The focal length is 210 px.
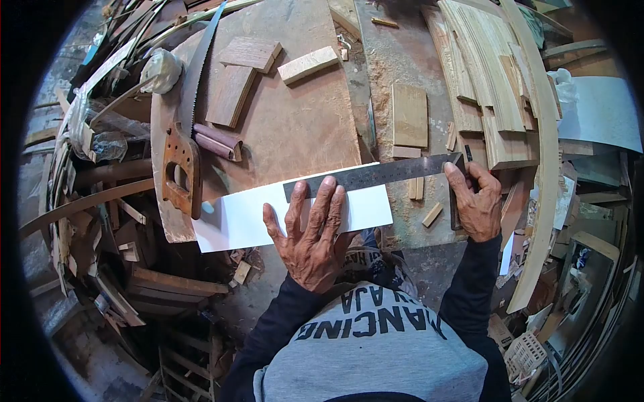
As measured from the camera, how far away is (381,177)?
0.253m

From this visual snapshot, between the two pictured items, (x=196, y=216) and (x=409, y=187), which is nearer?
(x=196, y=216)

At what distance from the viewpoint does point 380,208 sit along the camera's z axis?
261 millimetres

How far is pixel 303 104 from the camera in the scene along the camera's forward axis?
255 millimetres

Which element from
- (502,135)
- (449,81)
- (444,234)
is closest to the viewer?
(502,135)

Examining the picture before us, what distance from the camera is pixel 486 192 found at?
20.7cm

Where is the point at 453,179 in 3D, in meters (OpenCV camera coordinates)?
(0.155, -0.037, 0.233)

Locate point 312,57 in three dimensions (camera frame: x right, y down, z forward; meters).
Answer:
(-0.029, -0.205, 0.224)

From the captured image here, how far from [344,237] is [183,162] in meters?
0.258

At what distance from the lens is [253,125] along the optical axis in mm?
264

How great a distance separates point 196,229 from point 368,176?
28.1cm

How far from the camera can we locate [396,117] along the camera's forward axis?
0.308 meters

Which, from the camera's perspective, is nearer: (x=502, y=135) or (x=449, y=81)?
(x=502, y=135)

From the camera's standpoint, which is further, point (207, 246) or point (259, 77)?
point (207, 246)

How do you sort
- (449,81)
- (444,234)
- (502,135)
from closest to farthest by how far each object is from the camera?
(502,135), (449,81), (444,234)

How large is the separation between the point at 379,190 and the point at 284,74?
0.205 metres

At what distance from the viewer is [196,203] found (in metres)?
0.244

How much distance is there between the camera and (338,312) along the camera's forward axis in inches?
11.44

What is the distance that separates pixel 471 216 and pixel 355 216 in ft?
0.496

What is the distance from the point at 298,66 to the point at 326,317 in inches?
14.35

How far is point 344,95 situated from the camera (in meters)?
0.249

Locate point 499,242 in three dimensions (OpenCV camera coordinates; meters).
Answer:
(0.224, 0.046, 0.209)

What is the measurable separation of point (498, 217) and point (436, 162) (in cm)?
11.5
